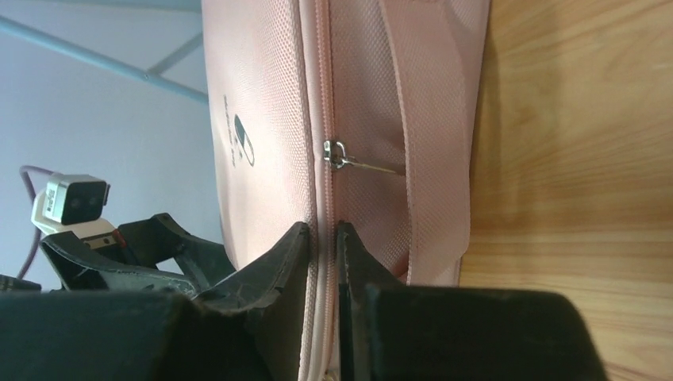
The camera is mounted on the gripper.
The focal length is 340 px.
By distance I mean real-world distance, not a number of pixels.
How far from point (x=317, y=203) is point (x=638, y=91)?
About 113 millimeters.
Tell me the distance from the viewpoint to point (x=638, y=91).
The camera is 108 millimeters from point (x=638, y=91).
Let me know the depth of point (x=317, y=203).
Its depth is about 133 millimeters.
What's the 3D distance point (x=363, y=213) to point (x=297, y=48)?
The distance is about 68 millimeters.
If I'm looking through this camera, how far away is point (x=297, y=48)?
Depth: 125 millimeters.
